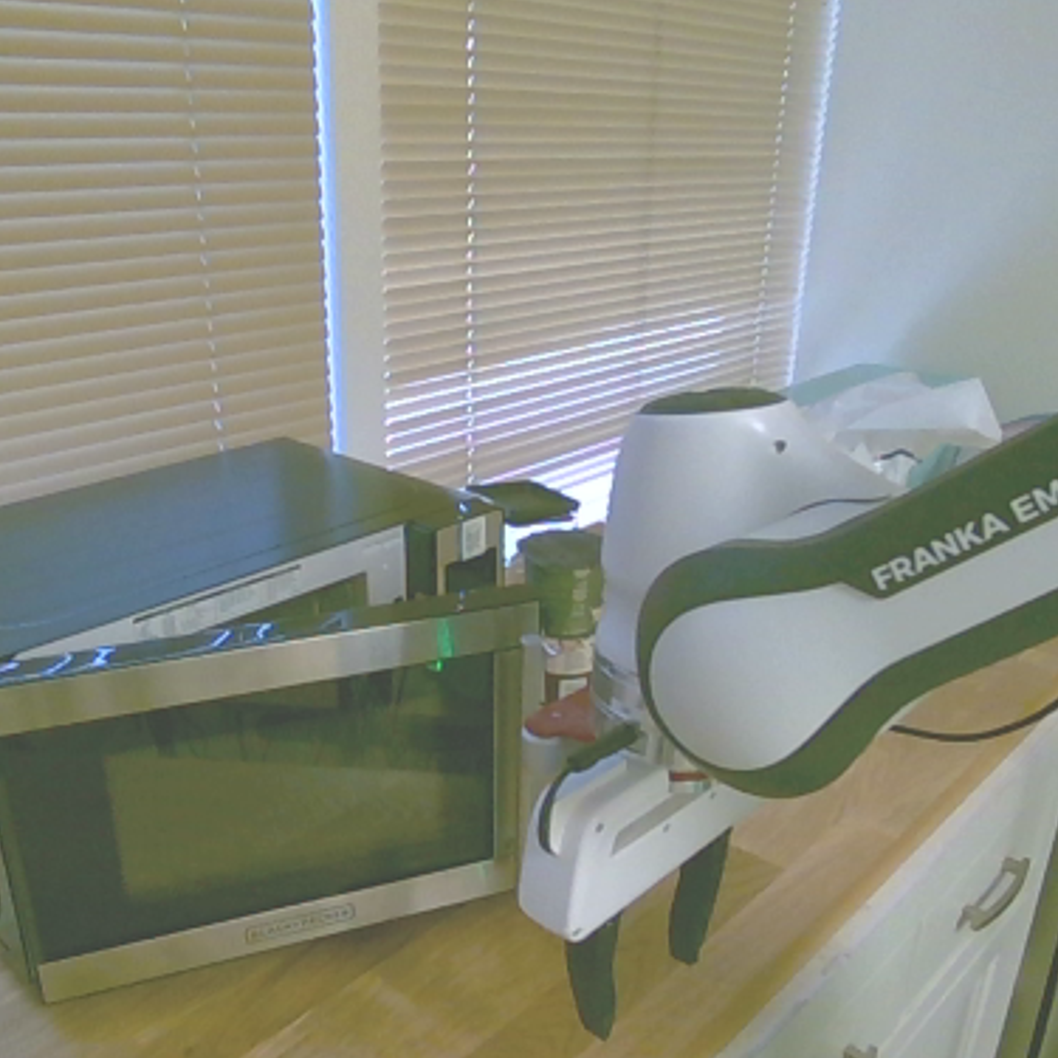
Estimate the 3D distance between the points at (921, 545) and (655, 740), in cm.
20.7
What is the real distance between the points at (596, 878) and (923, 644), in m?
0.223
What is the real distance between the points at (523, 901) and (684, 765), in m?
0.103
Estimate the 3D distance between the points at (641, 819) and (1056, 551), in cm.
26.5
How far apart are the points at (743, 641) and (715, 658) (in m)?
0.012
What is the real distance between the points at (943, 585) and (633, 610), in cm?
18.6
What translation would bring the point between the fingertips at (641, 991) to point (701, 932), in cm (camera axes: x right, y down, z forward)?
3.7, -3.2, 0.9
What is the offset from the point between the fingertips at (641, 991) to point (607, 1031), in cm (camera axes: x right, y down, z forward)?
-2.6, 0.7, -4.2
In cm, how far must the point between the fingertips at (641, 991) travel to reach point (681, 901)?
5.7
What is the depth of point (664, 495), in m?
0.506
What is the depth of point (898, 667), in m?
0.377
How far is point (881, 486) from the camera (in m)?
0.488
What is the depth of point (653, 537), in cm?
51.4
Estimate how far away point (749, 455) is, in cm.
49.3
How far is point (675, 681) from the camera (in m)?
0.422
